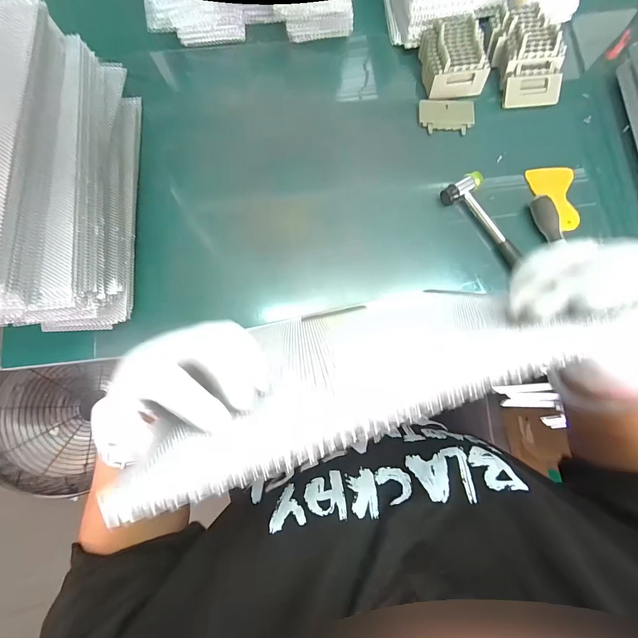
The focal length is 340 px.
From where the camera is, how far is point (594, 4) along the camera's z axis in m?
0.899

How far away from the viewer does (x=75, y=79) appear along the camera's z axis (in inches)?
16.31

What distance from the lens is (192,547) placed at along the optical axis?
26.2 centimetres

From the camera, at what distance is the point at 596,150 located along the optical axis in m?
0.572

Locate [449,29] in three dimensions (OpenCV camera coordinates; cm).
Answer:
(19.8, -43.9, 50.6)

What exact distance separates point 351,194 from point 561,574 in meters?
0.693

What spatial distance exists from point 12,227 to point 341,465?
0.393m

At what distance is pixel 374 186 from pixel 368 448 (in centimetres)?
59.4

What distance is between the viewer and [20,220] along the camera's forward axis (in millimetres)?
345

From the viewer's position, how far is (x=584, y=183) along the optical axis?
0.604 m

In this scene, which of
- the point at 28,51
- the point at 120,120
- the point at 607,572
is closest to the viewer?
the point at 607,572

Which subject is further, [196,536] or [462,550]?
[196,536]

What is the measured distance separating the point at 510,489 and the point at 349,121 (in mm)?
682

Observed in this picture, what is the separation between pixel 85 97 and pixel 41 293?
9.94 inches

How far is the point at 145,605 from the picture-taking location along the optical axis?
0.218 metres

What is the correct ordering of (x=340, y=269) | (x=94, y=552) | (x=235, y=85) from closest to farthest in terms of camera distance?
(x=94, y=552), (x=235, y=85), (x=340, y=269)

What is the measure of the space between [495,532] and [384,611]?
0.091 meters

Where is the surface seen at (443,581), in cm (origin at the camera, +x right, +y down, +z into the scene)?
(7.7, 16.3, 21.4)

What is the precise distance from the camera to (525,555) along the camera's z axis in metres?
0.215

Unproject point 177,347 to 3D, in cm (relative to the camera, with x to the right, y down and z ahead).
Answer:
(-9.1, 1.8, 21.6)

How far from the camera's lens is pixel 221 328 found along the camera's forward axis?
0.237 m

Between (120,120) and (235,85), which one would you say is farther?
(235,85)

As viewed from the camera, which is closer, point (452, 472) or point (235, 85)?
point (452, 472)
